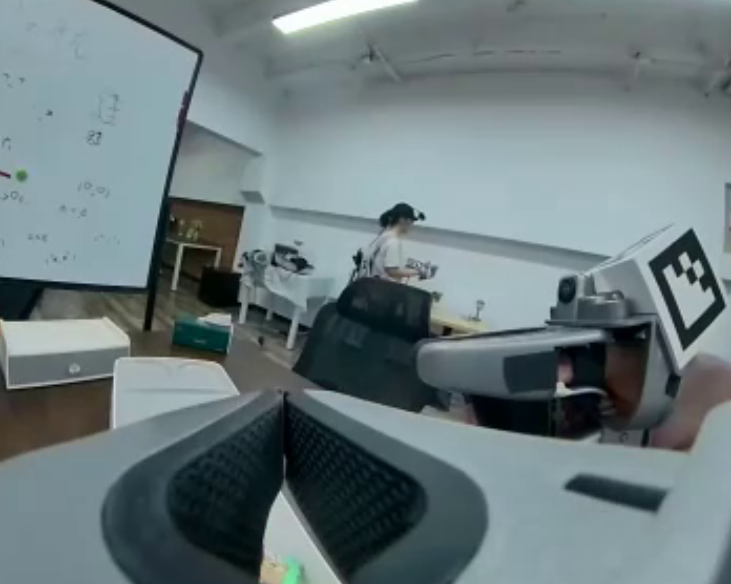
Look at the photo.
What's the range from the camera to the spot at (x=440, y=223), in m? From the viewpoint of this photo, the spot at (x=440, y=223) is 3.01 metres away.
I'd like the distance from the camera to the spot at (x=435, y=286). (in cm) Looking through the camera, the spot at (x=435, y=286) is about 310 centimetres away.
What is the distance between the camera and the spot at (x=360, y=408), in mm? The spot at (x=360, y=408) is at a depth of 98 millimetres.
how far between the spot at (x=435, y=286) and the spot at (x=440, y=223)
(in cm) The vector from the spot at (x=435, y=286) to the spot at (x=440, y=223) has a length of 59 centimetres.
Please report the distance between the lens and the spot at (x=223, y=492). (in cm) Along the camera's viewing axis, the spot at (x=223, y=492) is 7 centimetres out.
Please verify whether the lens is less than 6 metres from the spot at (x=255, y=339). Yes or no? yes
